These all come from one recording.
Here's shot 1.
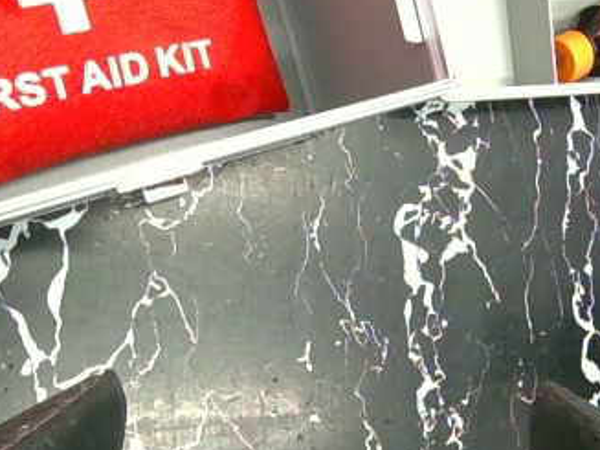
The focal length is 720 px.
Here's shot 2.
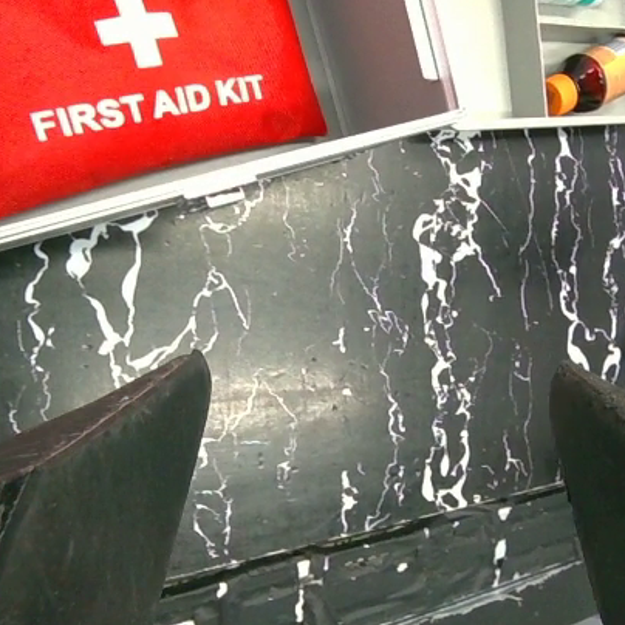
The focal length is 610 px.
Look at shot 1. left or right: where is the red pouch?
left
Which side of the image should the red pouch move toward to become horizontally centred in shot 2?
right
